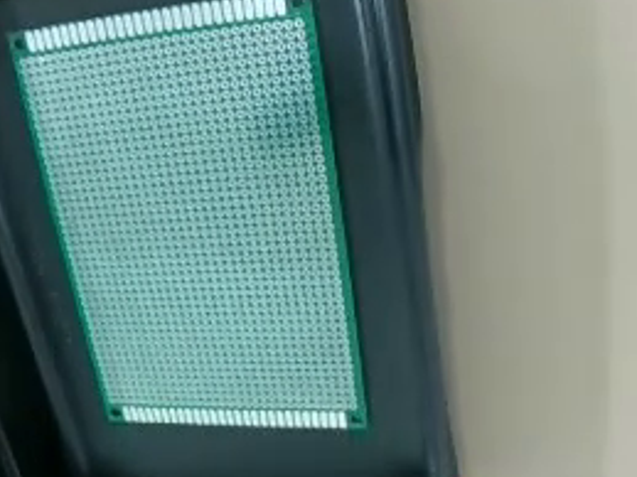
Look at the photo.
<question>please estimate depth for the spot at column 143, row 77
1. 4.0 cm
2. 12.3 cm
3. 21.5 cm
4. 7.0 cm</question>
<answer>3</answer>
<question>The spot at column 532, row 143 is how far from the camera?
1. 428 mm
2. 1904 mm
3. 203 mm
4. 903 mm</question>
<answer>3</answer>
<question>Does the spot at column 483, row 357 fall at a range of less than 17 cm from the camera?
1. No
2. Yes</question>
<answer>1</answer>
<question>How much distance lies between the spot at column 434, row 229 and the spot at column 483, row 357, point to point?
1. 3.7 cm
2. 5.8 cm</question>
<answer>1</answer>
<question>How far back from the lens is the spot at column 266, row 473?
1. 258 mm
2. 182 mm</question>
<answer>1</answer>
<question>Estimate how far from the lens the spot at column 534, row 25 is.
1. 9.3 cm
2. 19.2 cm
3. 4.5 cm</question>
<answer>2</answer>
